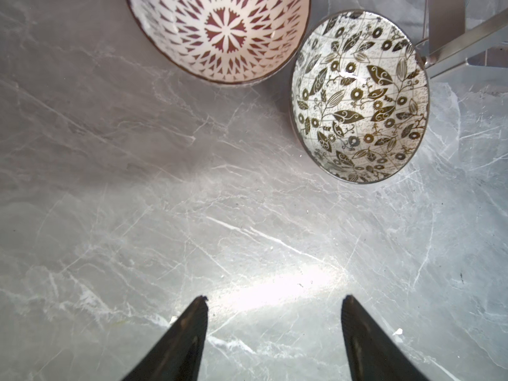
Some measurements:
Prompt: Measure the gap from the fingertips to the lattice bowl @ (222, 36).
Response: 189 mm

Prompt: Are my finger tips less than 90 mm off from the leaf-patterned bowl @ (361, 95)? (Y/N)
Response: N

